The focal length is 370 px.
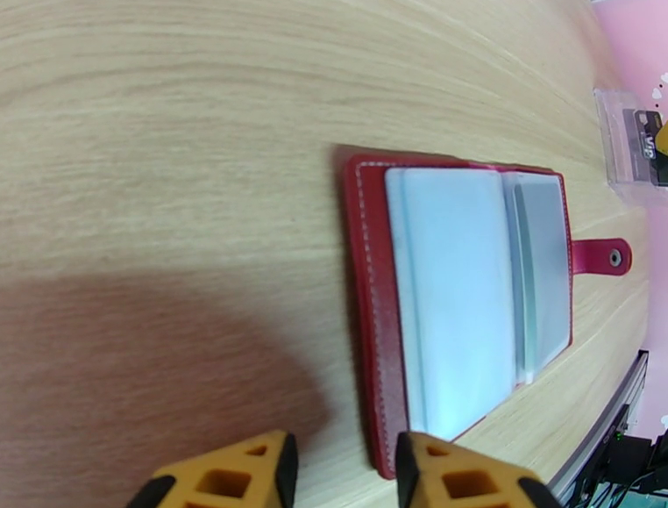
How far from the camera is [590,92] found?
26.2 cm

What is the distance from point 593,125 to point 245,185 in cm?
31.8

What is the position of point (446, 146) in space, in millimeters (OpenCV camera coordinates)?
(42, -41, 130)

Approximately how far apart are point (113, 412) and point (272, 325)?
4.7cm

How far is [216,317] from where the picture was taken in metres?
0.085

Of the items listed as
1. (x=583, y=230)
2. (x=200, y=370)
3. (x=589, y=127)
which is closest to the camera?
(x=200, y=370)

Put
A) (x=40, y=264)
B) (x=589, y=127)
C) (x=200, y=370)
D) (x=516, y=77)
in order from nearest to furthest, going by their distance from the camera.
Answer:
(x=40, y=264)
(x=200, y=370)
(x=516, y=77)
(x=589, y=127)

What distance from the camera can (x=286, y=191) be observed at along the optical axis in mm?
95

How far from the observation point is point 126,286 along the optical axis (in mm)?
73

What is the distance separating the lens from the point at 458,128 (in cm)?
13.5

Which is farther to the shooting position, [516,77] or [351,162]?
[516,77]

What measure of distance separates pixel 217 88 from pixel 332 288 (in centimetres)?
6.3

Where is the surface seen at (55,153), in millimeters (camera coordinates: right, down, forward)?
(-64, -24, 63)

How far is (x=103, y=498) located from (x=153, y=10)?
13.1 centimetres

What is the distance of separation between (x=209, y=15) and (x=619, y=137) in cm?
38.2

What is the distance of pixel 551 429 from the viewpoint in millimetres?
190

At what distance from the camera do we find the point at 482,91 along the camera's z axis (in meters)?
0.147

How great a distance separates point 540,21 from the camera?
209 mm

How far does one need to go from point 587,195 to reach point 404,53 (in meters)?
0.194

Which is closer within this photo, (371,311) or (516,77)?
(371,311)

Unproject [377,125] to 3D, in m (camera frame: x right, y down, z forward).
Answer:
(0.014, -0.041, 0.112)

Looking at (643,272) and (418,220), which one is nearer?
(418,220)

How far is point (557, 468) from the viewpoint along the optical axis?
208 mm
